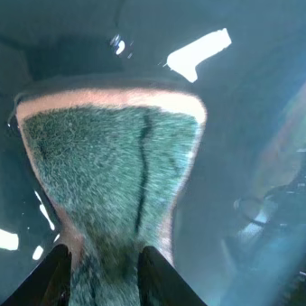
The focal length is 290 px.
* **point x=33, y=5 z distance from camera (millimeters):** 84
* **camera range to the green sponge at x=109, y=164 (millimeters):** 81
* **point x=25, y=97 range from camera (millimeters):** 91
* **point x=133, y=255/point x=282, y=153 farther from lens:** point x=282, y=153
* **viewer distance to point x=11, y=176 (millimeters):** 96
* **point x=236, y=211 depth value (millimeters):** 120
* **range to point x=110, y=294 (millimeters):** 91
